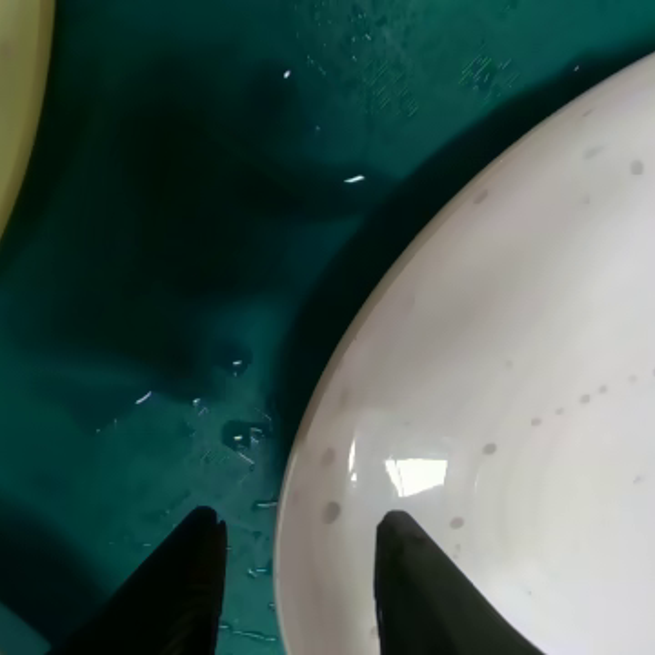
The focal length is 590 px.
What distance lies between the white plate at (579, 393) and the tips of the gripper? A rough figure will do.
64mm.
